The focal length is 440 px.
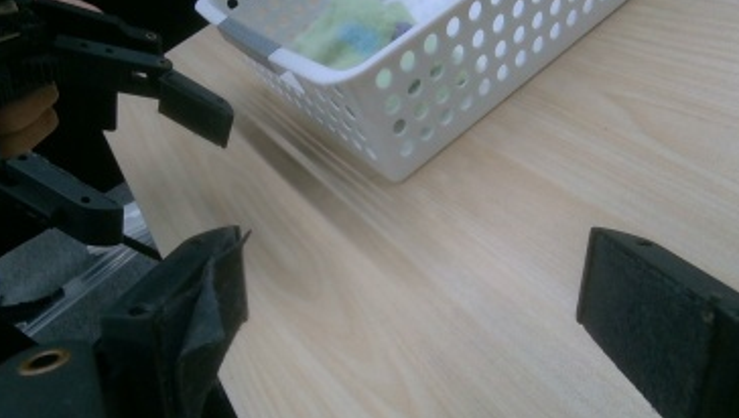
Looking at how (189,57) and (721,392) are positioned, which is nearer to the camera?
(721,392)

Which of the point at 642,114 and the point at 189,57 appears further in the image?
the point at 189,57

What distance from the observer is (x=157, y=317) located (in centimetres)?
6.1

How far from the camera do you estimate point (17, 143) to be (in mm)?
205

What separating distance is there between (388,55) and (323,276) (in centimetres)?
11.5

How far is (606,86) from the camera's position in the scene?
9.99 inches

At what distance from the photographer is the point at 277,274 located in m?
0.24

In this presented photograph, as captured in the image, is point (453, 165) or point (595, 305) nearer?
point (595, 305)

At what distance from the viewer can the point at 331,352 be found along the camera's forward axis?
204 millimetres

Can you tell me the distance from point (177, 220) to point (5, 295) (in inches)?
64.06

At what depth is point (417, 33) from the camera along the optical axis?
199 mm

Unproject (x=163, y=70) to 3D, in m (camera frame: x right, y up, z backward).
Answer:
(-0.103, 0.069, -0.221)

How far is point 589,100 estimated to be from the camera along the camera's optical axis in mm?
251

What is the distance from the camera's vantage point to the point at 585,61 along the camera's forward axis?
27.2 cm

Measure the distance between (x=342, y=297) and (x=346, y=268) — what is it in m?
0.02

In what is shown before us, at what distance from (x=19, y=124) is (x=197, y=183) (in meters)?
0.13

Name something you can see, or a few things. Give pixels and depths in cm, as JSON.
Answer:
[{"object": "basket", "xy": [469, 67], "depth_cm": 23.7}, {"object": "cloth", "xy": [352, 33], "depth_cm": 27.8}]

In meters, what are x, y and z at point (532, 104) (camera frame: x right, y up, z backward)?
(0.098, 0.062, -0.264)
